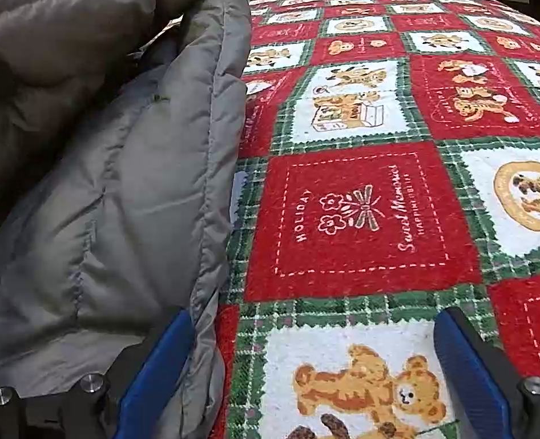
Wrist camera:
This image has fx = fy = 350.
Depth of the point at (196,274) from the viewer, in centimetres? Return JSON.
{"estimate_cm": 12.3}
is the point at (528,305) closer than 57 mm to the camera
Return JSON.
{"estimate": false}
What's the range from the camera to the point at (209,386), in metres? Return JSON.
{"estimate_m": 0.102}
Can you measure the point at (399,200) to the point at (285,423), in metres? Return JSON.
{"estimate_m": 0.109}
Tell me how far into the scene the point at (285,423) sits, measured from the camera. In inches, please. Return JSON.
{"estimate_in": 3.9}
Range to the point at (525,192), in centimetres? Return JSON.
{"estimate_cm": 13.6}
